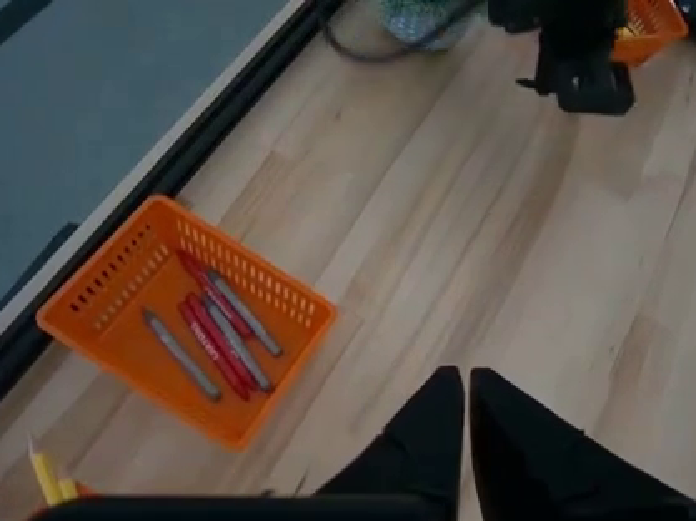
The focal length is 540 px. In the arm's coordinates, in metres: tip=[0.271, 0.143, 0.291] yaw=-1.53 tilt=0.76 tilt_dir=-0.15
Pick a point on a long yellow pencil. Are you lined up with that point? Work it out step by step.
Long yellow pencil: at (42, 466)
Where the gripper would land if lowered vertically: (368, 495)
Gap right in the picture ≈ -0.182 m
Gap up in the picture ≈ 0.008 m
Picture right, in the arm's axes = (cos(yaw), sin(yaw)) = (cos(-1.53), sin(-1.53)) = (0.041, -0.999)
Picture up, in the arm's axes = (-sin(yaw), cos(yaw)) = (0.999, 0.041)
Move = gap right * picture right + gap up * picture up = -0.182 * (0.041, -0.999) + 0.008 * (0.999, 0.041) = (0.001, 0.182) m
Target = tip + move = (0.271, 0.143) + (0.001, 0.182) = (0.272, 0.325) m
Distance to move = sqrt(0.001^2 + 0.182^2) = 0.182 m
Lined up (within 0.02 m)? 0.182 >= 0.02, so no
